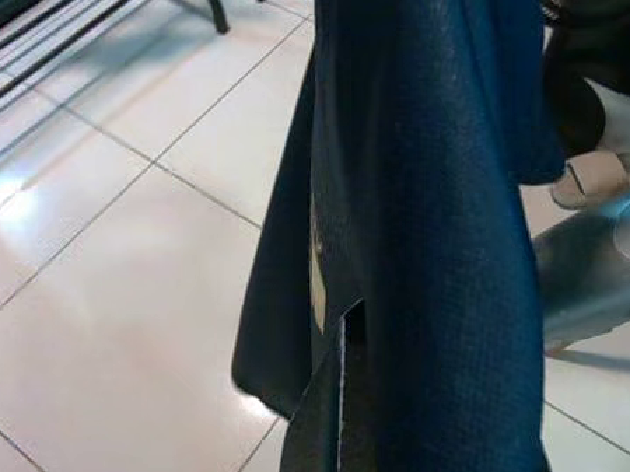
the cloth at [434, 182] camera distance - 0.069m
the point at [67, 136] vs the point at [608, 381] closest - the point at [608, 381]
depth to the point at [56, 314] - 1.069m
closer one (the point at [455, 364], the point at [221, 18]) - the point at [455, 364]
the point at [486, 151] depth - 0.069m
